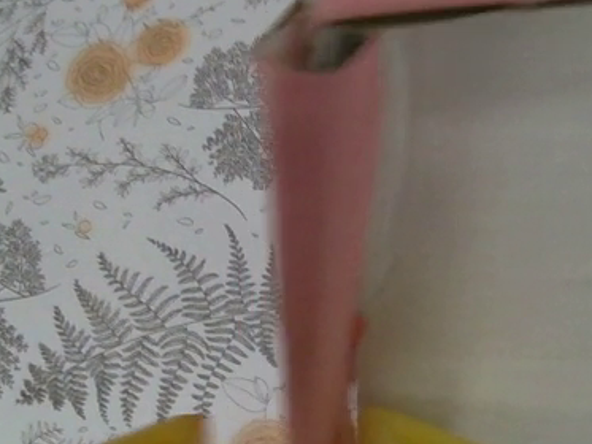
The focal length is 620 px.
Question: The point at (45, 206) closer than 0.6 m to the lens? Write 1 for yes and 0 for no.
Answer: 1

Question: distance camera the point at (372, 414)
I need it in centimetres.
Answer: About 8.8 cm

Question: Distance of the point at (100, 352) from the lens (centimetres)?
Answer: About 32.4 cm

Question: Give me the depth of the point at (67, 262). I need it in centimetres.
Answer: About 33.9 cm

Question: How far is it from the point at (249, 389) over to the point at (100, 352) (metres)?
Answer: About 0.083 m

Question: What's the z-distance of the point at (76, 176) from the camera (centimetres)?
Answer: About 35.0 cm

